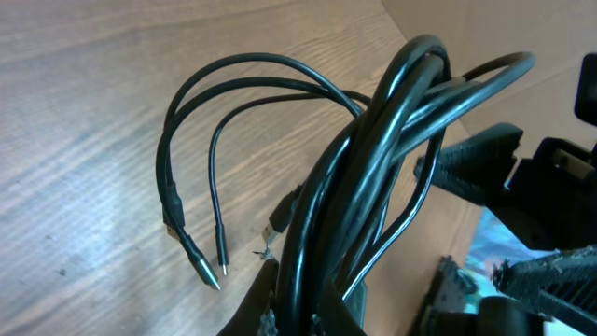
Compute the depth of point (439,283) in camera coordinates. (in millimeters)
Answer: 534 mm.
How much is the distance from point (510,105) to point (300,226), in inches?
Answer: Looks like 33.4 in.
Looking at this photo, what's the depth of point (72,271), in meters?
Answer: 0.275 m.
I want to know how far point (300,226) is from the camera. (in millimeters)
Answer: Close to 72 mm.
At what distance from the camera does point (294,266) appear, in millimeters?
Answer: Somewhere near 72 mm.
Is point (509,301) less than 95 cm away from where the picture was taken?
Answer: yes
